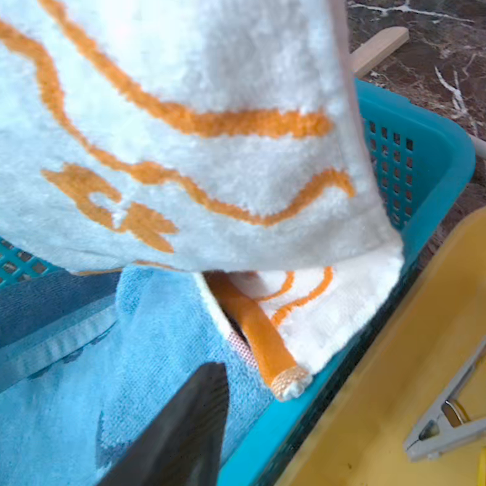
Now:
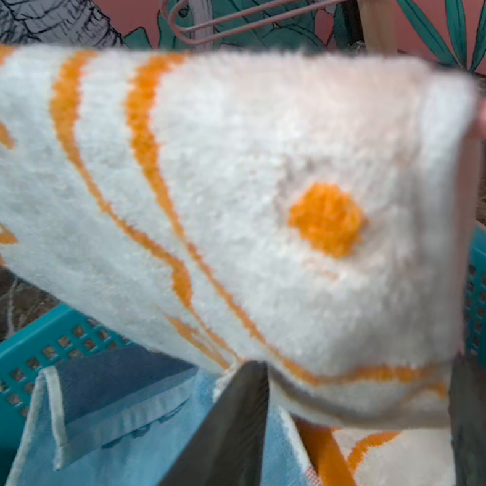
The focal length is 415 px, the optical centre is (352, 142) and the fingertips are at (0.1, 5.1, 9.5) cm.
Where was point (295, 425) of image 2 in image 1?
[211, 289]
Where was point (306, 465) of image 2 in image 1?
[228, 331]
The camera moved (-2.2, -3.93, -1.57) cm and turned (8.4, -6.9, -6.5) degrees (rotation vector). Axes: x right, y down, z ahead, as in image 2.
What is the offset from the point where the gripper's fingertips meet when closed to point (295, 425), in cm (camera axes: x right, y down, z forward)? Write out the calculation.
In image 1: (211, 289)
Lens distortion: small, but non-square pixels can throw off triangulation
Estimated depth ≈ 20.3 cm
Right of the camera ≈ -2.8 cm
Down from the camera ≈ 12.9 cm
From the fingertips = (right, down, depth) - fingertips = (-2.8, 12.9, 20.3) - (0.1, 5.1, 9.5) = (-2.9, 7.8, 10.8) cm
Between the fingers? no
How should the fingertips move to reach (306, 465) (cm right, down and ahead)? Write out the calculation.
In image 1: (228, 331)
Lens distortion: small, but non-square pixels can throw off triangulation
Estimated depth ≈ 19.4 cm
Right of the camera ≈ -2.1 cm
Down from the camera ≈ 14.1 cm
From the fingertips = (right, down, depth) - fingertips = (-2.1, 14.1, 19.4) - (0.1, 5.1, 9.5) = (-2.2, 9.0, 9.9) cm
Between the fingers? no
